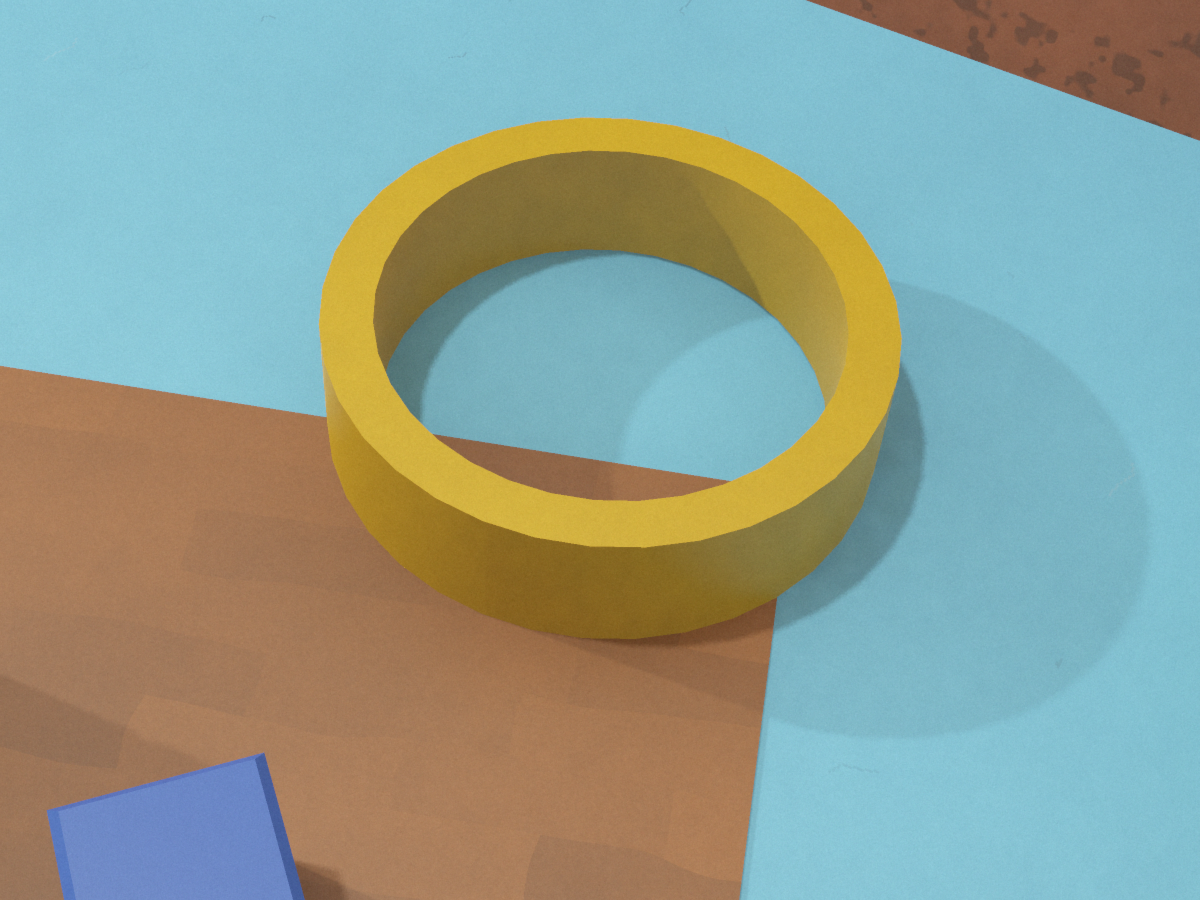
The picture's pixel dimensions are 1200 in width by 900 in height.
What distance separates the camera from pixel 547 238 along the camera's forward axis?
0.355m

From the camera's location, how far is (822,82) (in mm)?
392

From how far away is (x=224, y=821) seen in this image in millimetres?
249

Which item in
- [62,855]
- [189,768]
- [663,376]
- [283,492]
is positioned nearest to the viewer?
[62,855]

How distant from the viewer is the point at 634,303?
0.352m

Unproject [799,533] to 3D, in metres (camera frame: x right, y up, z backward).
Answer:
(0.030, -0.013, -0.302)

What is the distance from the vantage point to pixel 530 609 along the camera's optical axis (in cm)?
30.2

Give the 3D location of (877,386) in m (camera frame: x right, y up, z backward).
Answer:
(0.043, 0.010, -0.309)

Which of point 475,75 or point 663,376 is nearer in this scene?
point 663,376

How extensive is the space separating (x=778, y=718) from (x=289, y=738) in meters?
0.073

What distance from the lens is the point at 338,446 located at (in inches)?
12.37

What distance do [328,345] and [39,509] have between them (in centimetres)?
5.4

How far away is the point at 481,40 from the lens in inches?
15.54

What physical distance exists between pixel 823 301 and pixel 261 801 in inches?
5.24

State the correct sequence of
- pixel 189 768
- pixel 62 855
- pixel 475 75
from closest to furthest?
pixel 62 855, pixel 189 768, pixel 475 75

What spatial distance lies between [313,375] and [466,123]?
6.9 centimetres

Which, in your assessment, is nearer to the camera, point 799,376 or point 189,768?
point 189,768

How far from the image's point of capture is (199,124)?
1.230ft

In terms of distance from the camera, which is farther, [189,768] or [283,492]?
[283,492]

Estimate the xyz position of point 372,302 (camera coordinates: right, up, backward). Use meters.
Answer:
(-0.036, 0.023, -0.315)

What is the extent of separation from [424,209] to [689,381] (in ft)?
0.177

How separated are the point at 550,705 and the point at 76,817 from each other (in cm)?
7.7

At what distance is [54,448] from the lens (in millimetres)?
323
